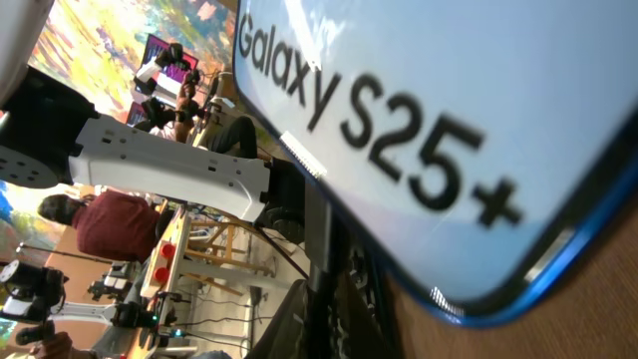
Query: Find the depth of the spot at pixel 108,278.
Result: Around 81.1 inches.
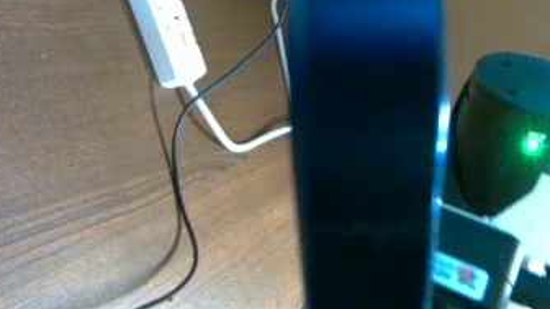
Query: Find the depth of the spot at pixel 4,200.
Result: Around 16.5 inches.
